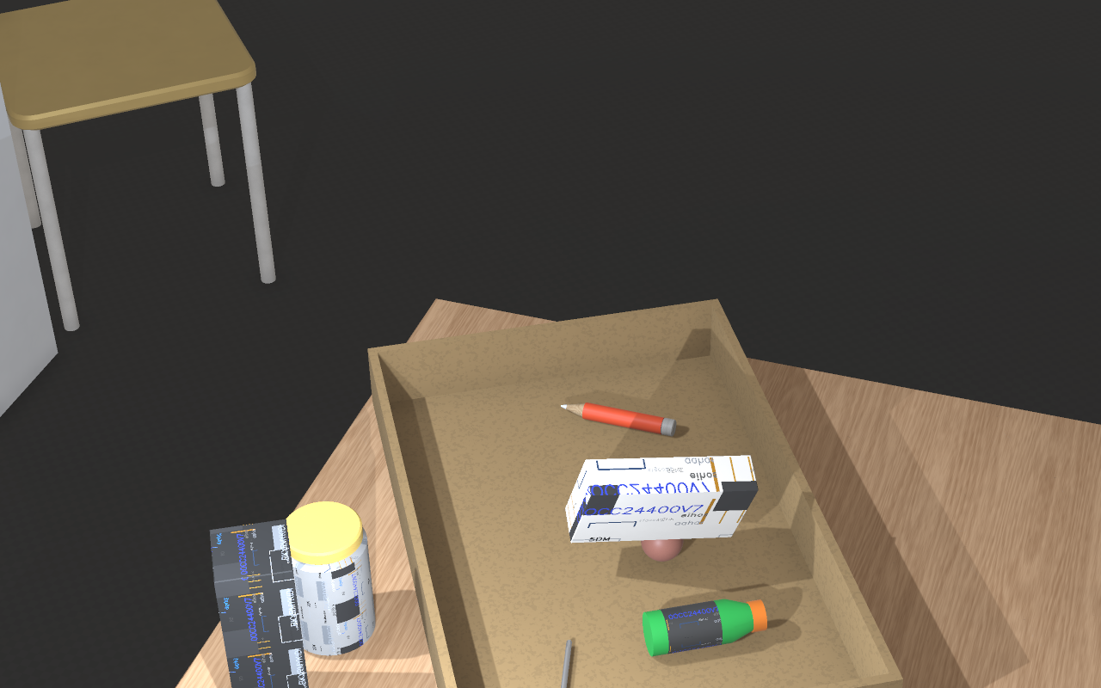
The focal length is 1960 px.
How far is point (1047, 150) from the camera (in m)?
4.090
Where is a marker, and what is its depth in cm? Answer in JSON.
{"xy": [624, 418], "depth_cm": 213.8}
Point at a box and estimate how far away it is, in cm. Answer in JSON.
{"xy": [258, 605], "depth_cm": 171.4}
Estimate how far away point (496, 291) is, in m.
3.721
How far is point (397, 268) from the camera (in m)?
3.787
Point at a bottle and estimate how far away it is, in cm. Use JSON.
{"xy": [701, 625], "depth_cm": 185.3}
